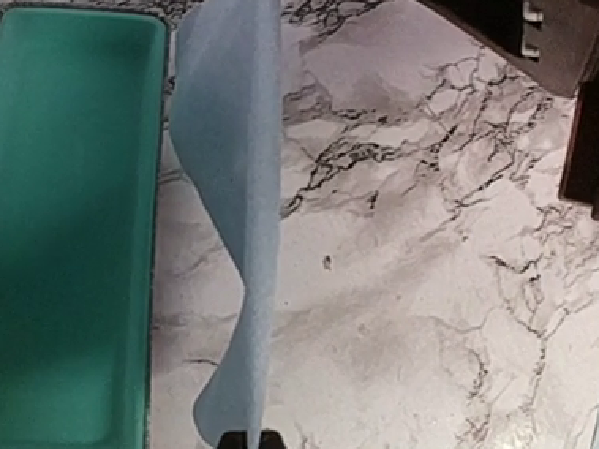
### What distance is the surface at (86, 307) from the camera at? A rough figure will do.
approx. 16cm

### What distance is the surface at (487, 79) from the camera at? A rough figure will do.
approx. 25cm

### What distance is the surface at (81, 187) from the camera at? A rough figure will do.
approx. 17cm

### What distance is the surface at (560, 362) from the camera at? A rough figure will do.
approx. 22cm

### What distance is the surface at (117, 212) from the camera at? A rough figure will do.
approx. 17cm

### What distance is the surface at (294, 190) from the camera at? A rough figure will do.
approx. 20cm

